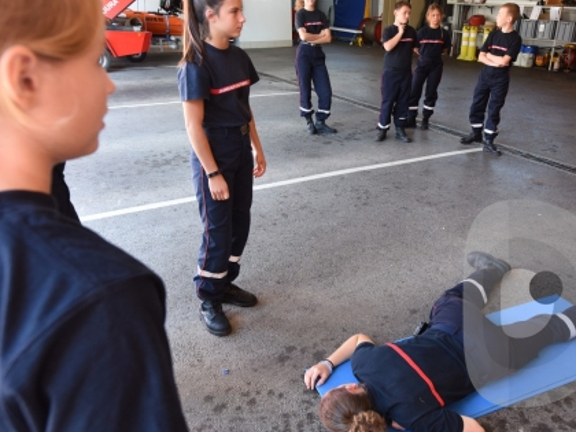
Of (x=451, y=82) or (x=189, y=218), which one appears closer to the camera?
(x=189, y=218)

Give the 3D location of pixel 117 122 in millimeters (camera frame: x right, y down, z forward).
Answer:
(-2254, -1241, 6940)

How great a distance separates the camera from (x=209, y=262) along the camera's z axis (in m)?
2.63

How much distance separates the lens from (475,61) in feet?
44.7

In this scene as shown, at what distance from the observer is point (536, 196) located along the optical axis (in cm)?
432

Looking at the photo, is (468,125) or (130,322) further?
(468,125)

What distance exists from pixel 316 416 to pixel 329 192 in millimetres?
2587

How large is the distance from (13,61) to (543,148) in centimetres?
615

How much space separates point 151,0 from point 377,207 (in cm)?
1269

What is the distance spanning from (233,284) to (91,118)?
2.39m

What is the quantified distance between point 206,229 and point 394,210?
1.99 m

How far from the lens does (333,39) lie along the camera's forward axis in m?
19.6

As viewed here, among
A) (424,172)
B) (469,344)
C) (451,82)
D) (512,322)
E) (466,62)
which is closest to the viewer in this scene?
(469,344)

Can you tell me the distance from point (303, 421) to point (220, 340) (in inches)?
28.0

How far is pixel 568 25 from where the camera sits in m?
11.5

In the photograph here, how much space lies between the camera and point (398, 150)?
5.72m

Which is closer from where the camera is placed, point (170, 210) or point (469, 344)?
point (469, 344)

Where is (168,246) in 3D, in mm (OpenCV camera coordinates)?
(-824, 210, 3573)

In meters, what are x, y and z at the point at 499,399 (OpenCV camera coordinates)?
(0.93, 0.81, 2.11)

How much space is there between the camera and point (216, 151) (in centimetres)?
244

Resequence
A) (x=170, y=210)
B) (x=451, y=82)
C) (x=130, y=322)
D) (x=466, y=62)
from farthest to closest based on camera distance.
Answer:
1. (x=466, y=62)
2. (x=451, y=82)
3. (x=170, y=210)
4. (x=130, y=322)

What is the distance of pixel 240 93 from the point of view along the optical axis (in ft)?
8.02

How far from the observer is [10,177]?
0.62 meters
